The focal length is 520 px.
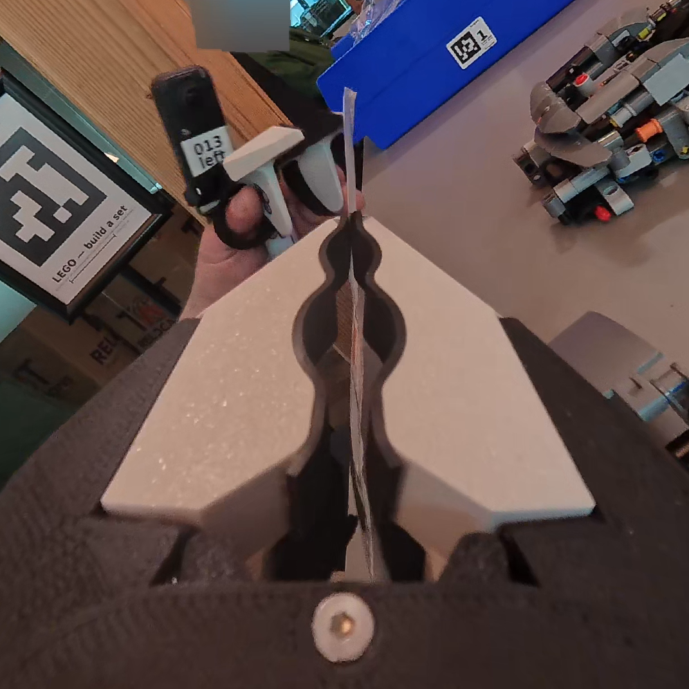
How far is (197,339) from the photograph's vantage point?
9.0cm

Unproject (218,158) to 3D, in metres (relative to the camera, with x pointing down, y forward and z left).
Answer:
(-0.150, 0.391, 0.099)

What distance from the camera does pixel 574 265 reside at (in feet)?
0.741

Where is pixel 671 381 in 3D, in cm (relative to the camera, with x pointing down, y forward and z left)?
(0.8, 13.1, -8.2)

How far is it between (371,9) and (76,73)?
439 mm

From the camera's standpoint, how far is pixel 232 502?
69 millimetres

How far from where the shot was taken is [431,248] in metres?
0.326

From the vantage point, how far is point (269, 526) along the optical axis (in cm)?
7.5

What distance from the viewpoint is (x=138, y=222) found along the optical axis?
834 millimetres

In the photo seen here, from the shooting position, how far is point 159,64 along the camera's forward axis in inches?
25.52

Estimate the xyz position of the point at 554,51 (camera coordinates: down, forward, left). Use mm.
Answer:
(-245, 394, -175)

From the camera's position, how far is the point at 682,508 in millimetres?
68

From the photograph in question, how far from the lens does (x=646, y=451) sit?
0.074 meters
